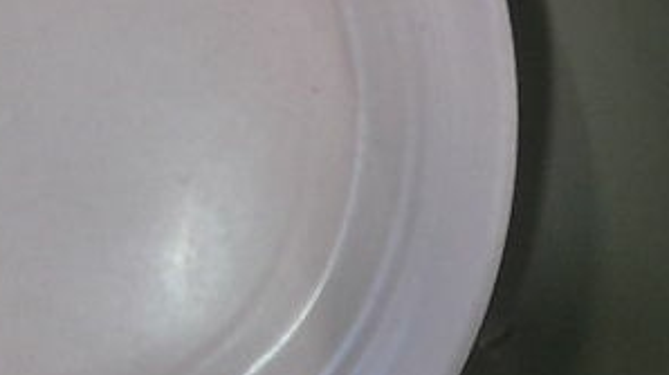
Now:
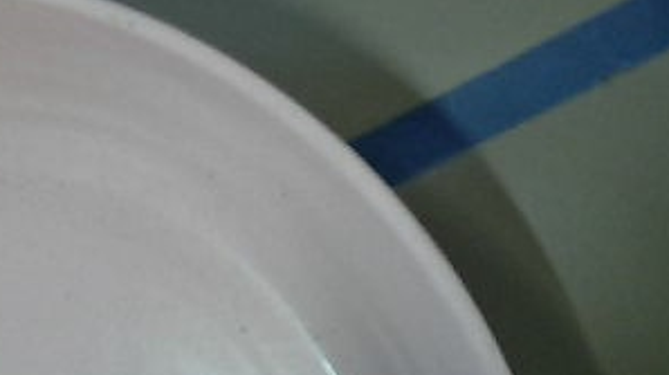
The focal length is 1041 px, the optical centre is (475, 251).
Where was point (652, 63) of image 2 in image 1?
out of view
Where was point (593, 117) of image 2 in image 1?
out of view
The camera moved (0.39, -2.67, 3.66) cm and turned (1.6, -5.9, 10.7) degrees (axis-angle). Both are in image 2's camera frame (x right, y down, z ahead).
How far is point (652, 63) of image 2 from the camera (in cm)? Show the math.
Same point in image 1: out of view, so can't triangulate
Depth by eye ≈ 16.3 cm
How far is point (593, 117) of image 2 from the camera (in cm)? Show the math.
Same point in image 1: out of view, so can't triangulate
Depth by eye ≈ 16.5 cm
